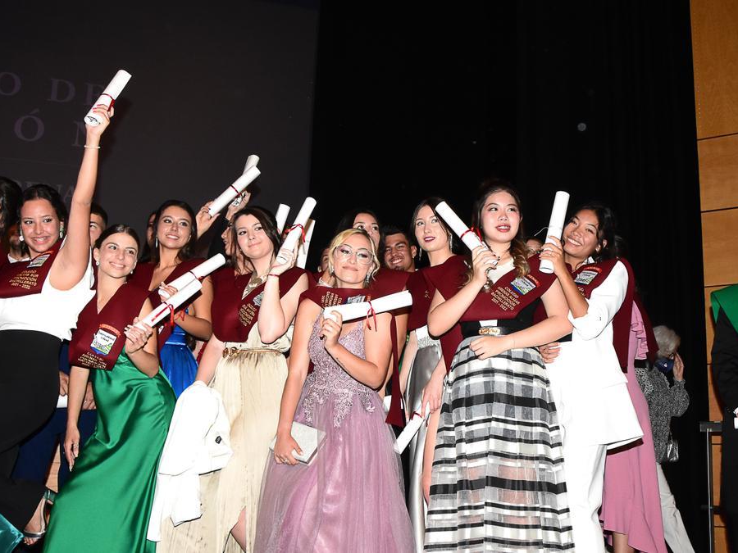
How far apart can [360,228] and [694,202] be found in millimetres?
2936

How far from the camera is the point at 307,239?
414cm

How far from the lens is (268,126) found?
589 centimetres

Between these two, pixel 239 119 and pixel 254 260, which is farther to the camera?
pixel 239 119

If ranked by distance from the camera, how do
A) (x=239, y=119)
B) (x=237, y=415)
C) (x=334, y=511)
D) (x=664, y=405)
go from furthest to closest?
(x=239, y=119)
(x=664, y=405)
(x=237, y=415)
(x=334, y=511)

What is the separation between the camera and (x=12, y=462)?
3043 millimetres

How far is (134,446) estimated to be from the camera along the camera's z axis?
3.15 metres

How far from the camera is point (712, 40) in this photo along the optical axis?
5.42 m

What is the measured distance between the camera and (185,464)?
10.1ft

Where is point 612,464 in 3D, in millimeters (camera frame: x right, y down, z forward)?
(1063, 821, 3681)

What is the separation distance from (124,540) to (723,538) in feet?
11.9

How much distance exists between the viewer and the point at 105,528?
3049 mm

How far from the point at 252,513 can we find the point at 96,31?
3672 millimetres

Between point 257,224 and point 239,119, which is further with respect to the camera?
point 239,119

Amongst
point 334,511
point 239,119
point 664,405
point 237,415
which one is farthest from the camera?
point 239,119

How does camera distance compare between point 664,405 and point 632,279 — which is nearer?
point 632,279

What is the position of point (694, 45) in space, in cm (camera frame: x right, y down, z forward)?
(213, -151, 550)

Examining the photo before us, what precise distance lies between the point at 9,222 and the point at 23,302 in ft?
1.70

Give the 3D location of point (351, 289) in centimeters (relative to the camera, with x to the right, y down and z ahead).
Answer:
(-7, 5, 316)

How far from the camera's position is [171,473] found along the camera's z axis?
10.1ft

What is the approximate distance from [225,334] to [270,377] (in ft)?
0.86

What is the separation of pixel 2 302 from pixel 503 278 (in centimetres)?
183

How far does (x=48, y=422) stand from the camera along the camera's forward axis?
3.56 m
